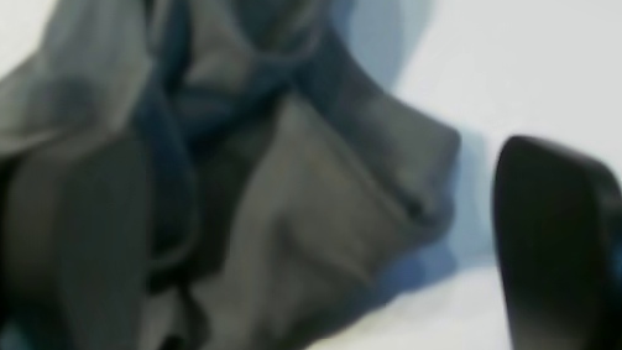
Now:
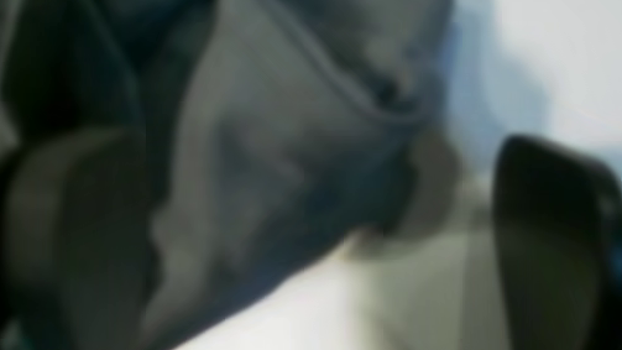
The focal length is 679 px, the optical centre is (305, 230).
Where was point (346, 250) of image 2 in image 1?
[371, 324]
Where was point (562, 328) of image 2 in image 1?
on the gripper
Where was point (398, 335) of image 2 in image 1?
out of view
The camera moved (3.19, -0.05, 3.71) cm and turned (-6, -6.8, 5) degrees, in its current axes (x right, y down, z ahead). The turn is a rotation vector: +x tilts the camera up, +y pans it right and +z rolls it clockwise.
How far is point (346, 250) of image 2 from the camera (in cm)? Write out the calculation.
In image 1: (371, 324)
Lens distortion: small
With the camera's turn undone = (371, 324) rotated by (6, 6.8, -5) degrees = (458, 244)
Parallax in x = 458 - 346 = 112 px
Pixels from centre = 458 - 305 = 153 px
Depth = (focal length * move right - pixels from centre * move ahead) / parallax = (679 * 3.19 - 153 * 3.71) / 112 = (2166.01 - 567.63) / 112 = 1598.38 / 112 = 14.3 cm
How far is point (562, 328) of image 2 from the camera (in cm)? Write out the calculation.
In image 1: it moves with the camera, so can't triangulate
Depth by eye ≈ 8.5 cm
